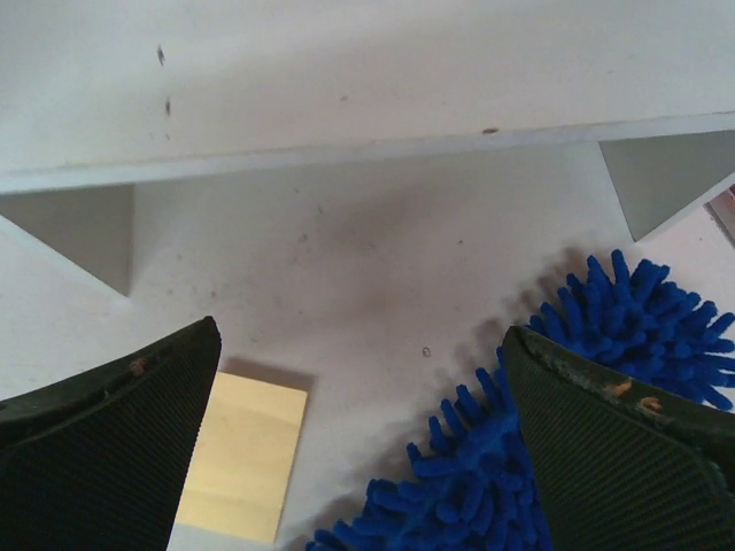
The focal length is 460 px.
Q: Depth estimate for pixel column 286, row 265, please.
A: approximately 27.4 cm
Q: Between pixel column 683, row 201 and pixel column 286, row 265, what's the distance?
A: approximately 22.2 cm
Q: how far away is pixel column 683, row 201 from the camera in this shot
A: approximately 24.0 cm
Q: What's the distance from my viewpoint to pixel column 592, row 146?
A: approximately 30.7 cm
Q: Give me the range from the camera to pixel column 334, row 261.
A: approximately 27.6 cm
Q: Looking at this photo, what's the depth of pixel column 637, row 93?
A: approximately 17.0 cm
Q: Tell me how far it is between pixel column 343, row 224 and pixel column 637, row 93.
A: approximately 16.7 cm
